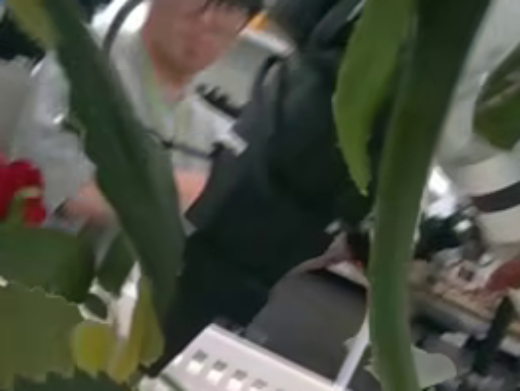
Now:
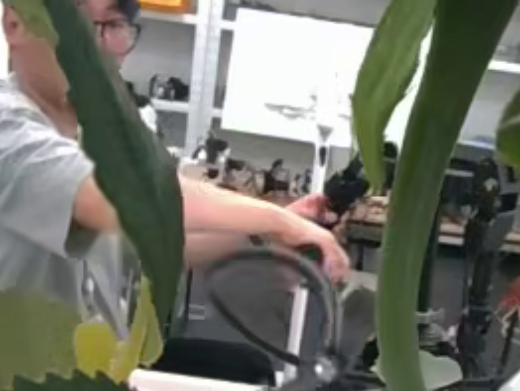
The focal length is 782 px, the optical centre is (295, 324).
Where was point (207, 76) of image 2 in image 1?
hidden
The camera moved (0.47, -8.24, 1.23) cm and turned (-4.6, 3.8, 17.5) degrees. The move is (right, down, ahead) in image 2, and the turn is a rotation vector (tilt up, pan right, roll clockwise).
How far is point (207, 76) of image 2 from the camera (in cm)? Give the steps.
Same point in image 1: hidden, so can't triangulate
Estimated depth ~ 513.1 cm
